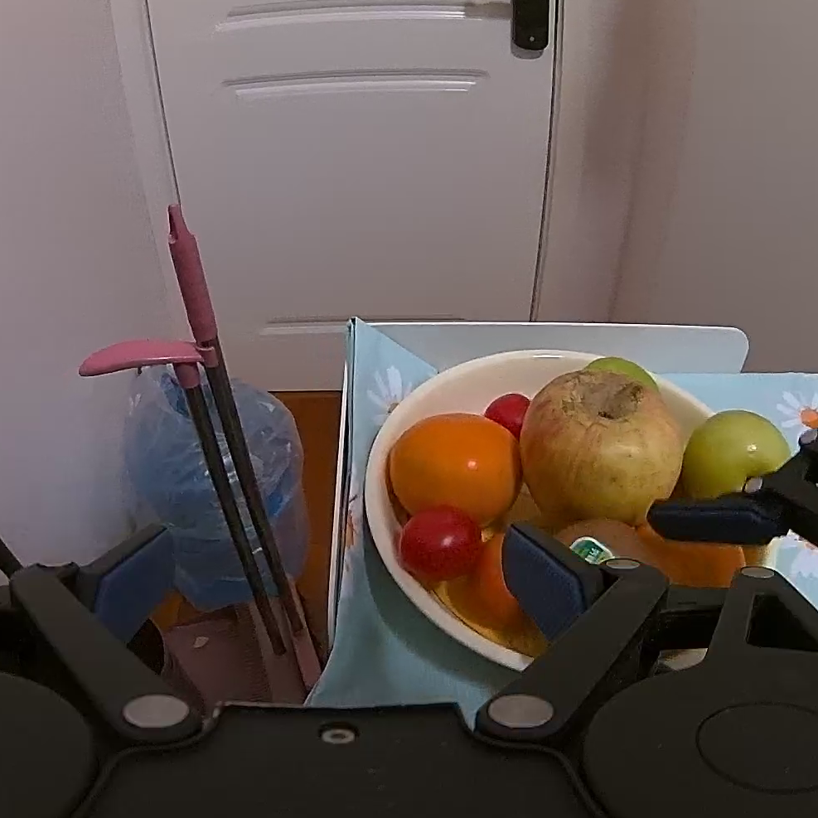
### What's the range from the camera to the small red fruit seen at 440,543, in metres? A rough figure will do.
~0.23m

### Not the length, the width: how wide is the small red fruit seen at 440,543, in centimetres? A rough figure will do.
~3cm

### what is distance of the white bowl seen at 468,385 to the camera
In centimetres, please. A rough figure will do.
~33cm

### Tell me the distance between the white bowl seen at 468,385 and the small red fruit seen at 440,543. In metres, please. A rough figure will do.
~0.12m

